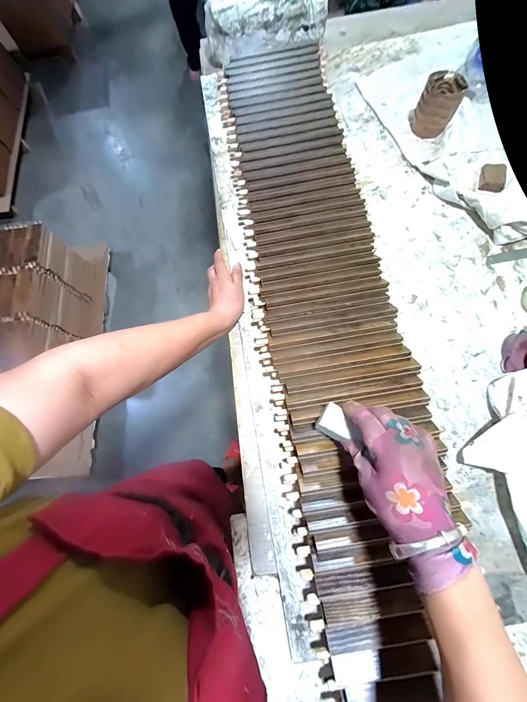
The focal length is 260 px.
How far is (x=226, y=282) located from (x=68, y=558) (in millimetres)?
367

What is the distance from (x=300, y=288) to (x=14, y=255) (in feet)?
4.62

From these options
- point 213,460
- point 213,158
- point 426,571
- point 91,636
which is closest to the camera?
point 91,636

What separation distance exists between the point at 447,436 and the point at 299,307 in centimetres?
28.9

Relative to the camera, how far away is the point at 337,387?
1.179ft

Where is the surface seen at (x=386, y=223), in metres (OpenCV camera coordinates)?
(0.221, -0.231, 0.472)

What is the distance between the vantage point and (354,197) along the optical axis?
1.416 ft

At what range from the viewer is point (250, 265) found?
469 mm

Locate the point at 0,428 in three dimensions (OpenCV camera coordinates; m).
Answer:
(-0.172, 0.051, 0.171)

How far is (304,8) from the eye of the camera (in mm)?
508

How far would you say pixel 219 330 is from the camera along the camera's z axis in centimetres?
39.6

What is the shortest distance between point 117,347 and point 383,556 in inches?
15.02

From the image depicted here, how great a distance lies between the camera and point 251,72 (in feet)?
1.67

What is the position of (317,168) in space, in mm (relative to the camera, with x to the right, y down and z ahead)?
(92, -314, 451)

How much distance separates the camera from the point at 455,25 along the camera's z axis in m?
0.58

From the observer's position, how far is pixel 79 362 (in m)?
0.24

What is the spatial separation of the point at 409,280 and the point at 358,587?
44.4cm

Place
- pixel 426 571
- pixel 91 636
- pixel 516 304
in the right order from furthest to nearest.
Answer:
pixel 516 304 → pixel 426 571 → pixel 91 636

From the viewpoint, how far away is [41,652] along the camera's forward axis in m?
0.13

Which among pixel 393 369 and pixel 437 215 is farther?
pixel 437 215

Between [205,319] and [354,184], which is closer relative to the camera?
[205,319]

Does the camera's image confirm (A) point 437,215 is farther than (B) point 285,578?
Yes

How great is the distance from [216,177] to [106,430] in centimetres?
132.3
